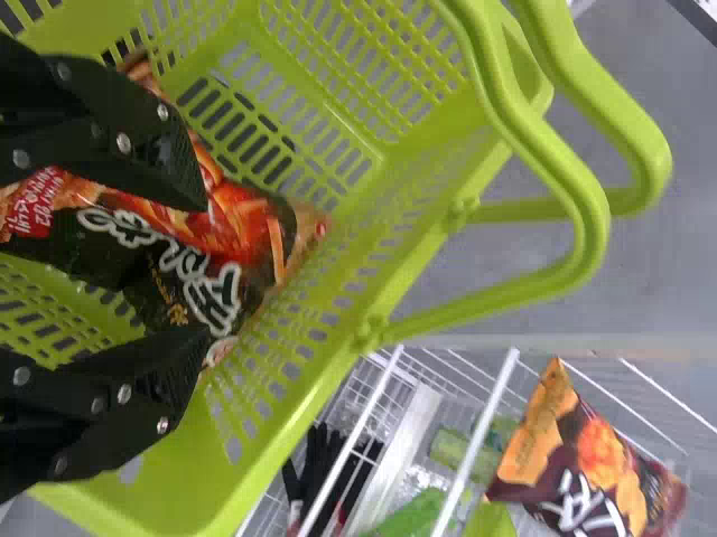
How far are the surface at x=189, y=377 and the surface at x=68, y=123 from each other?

85 mm.

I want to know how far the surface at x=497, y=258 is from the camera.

1332 mm.

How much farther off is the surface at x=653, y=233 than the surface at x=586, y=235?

1391 mm.

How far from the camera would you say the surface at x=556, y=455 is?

373 mm.

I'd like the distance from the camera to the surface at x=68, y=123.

105 mm.

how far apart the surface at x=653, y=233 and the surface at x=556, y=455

1474 mm.

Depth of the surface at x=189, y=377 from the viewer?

149 mm.

